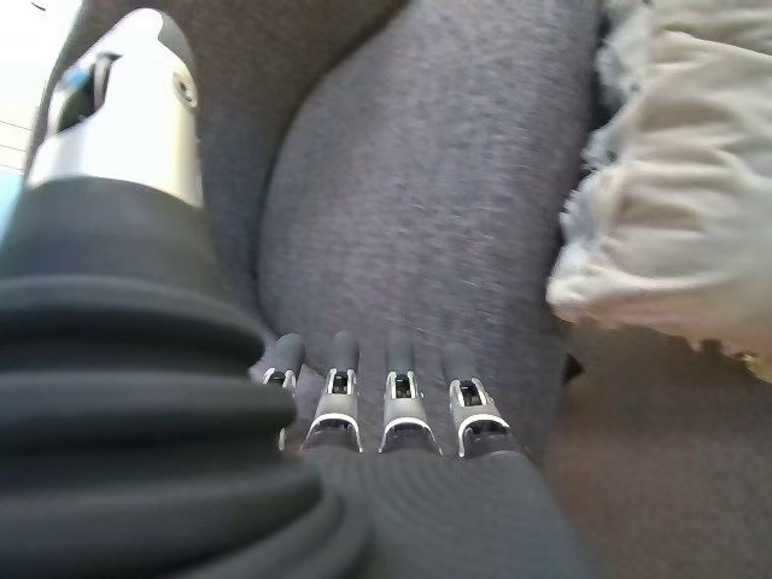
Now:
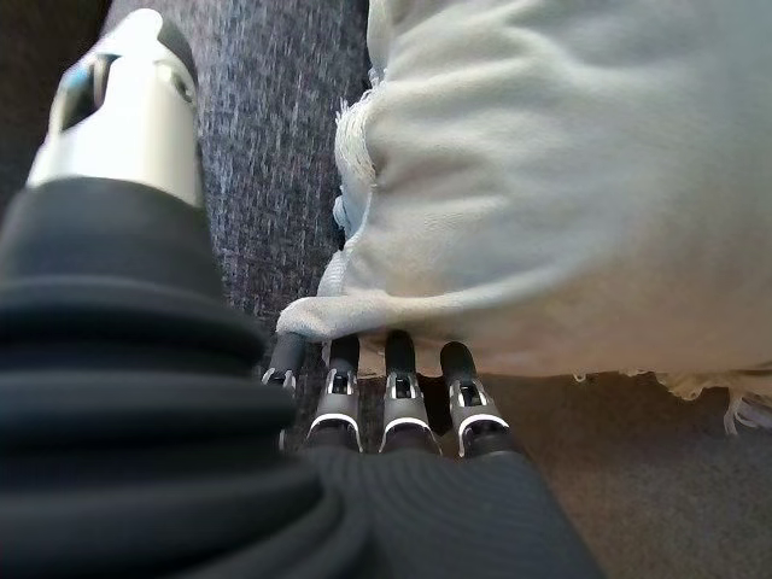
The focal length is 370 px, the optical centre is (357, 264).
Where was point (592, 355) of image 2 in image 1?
[703, 314]
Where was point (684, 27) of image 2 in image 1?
out of view
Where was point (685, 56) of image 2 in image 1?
out of view
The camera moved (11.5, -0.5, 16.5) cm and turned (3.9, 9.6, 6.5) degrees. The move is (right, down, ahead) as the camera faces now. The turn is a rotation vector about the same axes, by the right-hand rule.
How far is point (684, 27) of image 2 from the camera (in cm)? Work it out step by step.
In image 1: out of view, so can't triangulate
Depth by eye ≈ 12.6 cm
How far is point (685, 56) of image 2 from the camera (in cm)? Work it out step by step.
In image 1: out of view, so can't triangulate
Depth by eye ≈ 12.4 cm
